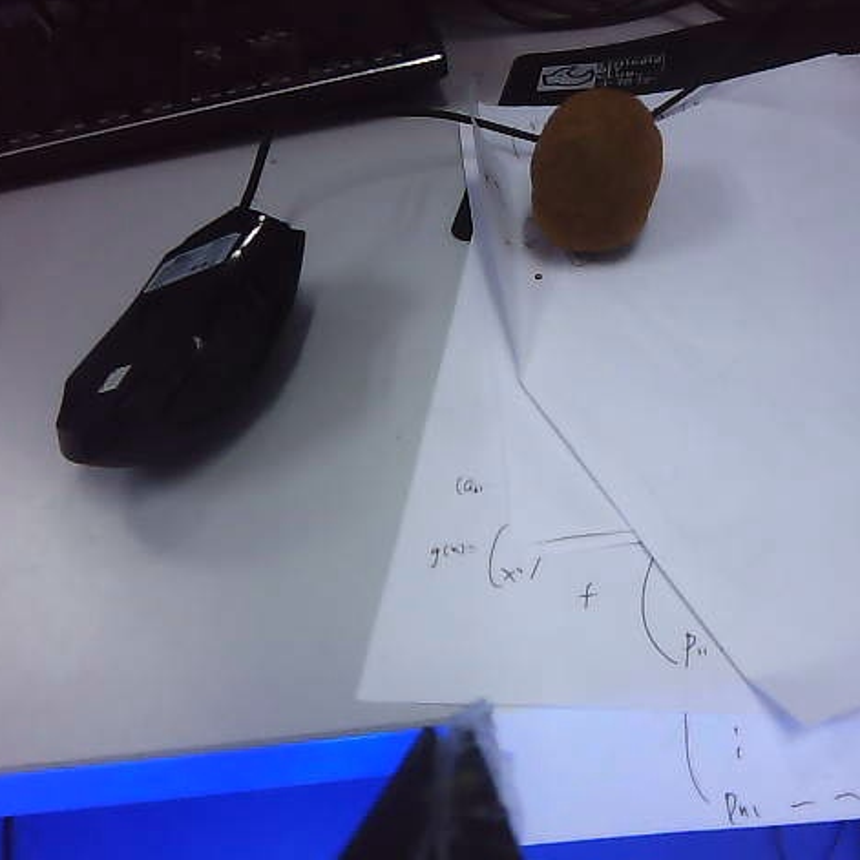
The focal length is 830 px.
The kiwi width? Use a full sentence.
To grasp the kiwi, the gripper must open about 5 cm.

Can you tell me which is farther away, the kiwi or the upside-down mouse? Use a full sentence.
Of the kiwi and the upside-down mouse, the more remote from the camera is the kiwi.

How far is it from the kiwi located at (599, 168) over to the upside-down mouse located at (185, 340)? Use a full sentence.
The segment joining the kiwi and the upside-down mouse has a length of 16 cm.

